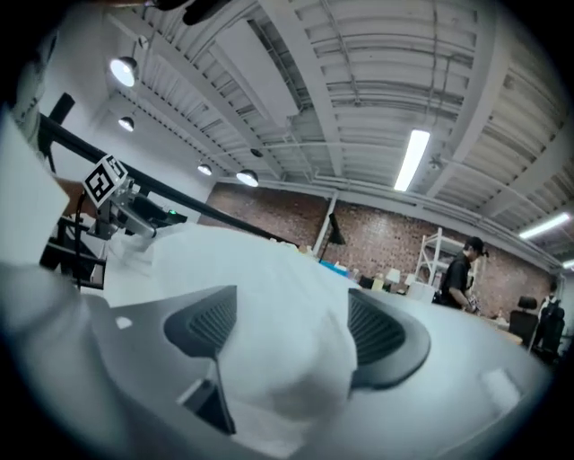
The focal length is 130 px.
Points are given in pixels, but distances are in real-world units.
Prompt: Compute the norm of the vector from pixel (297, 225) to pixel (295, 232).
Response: 0.6 feet

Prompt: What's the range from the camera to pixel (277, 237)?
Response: 6.0 feet

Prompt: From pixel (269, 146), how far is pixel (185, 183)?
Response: 13.7 feet

